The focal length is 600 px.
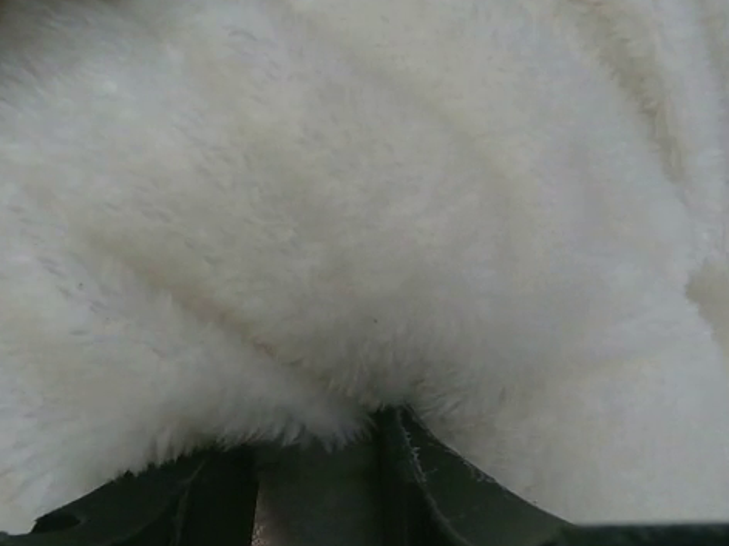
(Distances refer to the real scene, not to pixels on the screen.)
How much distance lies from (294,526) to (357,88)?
94 mm

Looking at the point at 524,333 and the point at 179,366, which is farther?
the point at 524,333

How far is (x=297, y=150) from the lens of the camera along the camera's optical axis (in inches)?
4.60

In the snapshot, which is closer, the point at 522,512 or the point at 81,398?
the point at 522,512

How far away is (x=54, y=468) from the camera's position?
10.4 centimetres

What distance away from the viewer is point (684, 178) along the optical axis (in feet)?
0.555

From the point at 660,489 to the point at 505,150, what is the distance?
0.096m

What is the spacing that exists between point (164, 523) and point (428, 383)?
74 millimetres

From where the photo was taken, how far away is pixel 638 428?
0.497ft

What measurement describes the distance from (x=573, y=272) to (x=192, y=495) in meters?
0.101

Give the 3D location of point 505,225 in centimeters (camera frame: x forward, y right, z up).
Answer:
(13.5, 3.1, 1.0)

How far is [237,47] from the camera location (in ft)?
0.380

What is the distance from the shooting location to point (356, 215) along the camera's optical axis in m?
0.120

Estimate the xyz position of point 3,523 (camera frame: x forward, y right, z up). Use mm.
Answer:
(103, -65, -45)

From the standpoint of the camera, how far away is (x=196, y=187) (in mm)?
111

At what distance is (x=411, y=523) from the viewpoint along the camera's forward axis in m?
0.071

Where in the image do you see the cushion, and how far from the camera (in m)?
(356, 175), 0.120 m

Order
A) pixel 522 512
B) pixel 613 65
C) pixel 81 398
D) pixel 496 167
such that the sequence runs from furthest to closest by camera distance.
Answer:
pixel 613 65 → pixel 496 167 → pixel 81 398 → pixel 522 512
